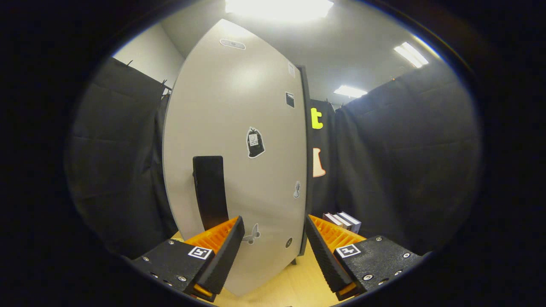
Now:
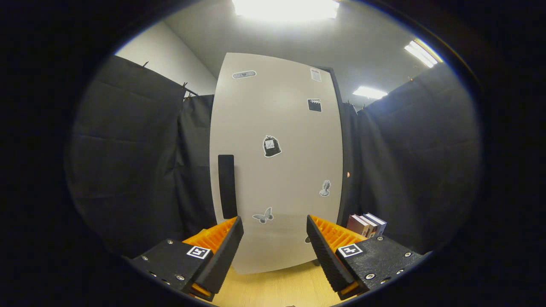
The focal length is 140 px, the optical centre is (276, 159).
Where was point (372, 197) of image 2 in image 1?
[349, 195]
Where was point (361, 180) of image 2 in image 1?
[337, 177]
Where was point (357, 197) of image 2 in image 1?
[333, 195]
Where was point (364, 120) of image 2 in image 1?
[342, 118]
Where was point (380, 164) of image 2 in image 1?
[357, 163]
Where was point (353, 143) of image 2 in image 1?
[330, 141]
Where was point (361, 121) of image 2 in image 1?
[338, 120]
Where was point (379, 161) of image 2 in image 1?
[356, 159]
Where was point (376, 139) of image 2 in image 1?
[353, 137]
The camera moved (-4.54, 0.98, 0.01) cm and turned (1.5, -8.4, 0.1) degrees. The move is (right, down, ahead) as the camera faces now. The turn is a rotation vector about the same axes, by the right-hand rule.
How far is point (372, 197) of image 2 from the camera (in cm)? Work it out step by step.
In image 1: (349, 195)
Lens distortion: too large to triangulate
Depth by eye: about 100.1 cm
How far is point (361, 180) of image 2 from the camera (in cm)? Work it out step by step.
In image 1: (337, 177)
Lens distortion: too large to triangulate
Depth by eye: about 120.6 cm
